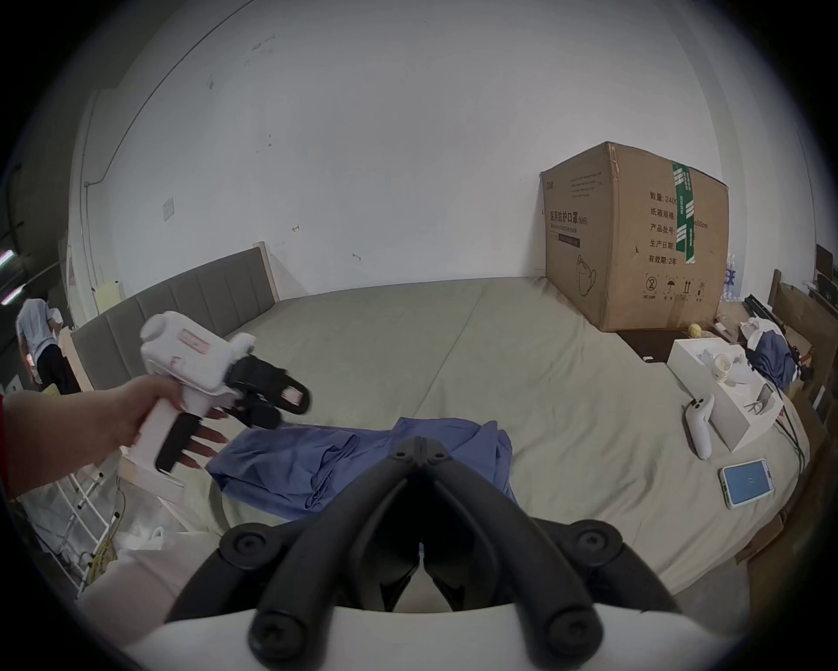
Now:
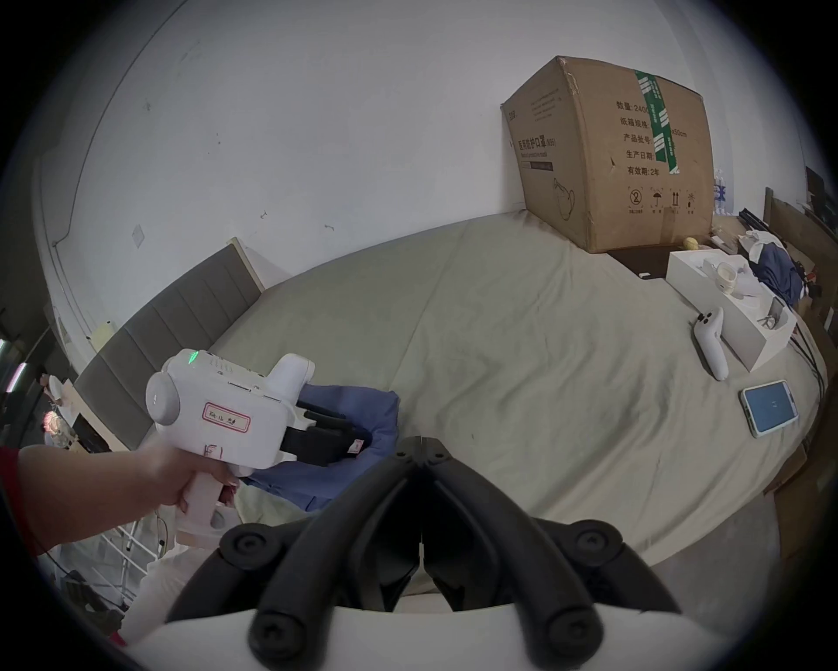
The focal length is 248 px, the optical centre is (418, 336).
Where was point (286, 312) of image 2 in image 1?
[302, 330]
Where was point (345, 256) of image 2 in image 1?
[366, 288]
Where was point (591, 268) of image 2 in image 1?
[600, 347]
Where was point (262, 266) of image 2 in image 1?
[282, 277]
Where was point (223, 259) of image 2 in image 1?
[247, 260]
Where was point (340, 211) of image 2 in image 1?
[371, 244]
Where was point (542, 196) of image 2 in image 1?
[564, 268]
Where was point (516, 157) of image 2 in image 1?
[545, 226]
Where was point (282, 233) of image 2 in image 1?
[310, 250]
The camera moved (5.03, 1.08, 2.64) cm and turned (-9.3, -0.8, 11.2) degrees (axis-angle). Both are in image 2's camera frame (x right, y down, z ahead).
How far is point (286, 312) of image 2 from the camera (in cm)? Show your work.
Same point in image 1: (302, 330)
Lens distortion: too large to triangulate
Depth: about 79.6 cm
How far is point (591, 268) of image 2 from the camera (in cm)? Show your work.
Same point in image 1: (600, 347)
Lens distortion: too large to triangulate
Depth: about 45.1 cm
